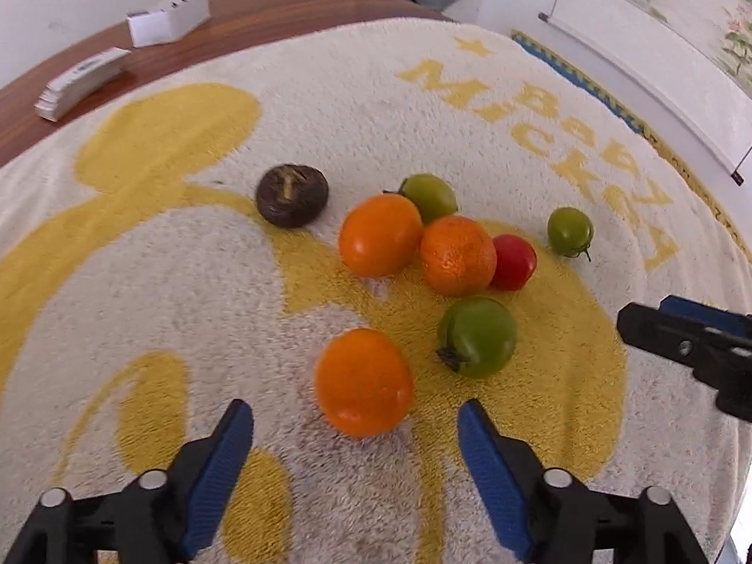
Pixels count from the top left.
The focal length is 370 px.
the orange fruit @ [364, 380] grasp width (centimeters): 3.6
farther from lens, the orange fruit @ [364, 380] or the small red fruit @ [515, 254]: small red fruit
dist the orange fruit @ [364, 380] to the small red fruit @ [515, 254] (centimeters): 10.1
